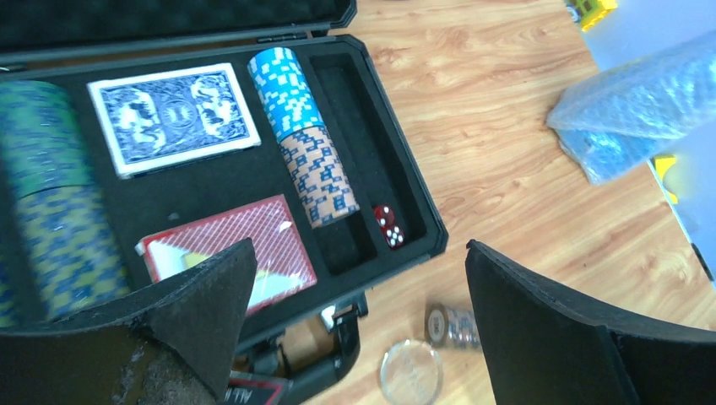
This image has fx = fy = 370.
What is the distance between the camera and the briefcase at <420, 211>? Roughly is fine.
about 30 cm
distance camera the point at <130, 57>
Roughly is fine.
about 25 cm
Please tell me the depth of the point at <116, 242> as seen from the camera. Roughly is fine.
about 21 cm
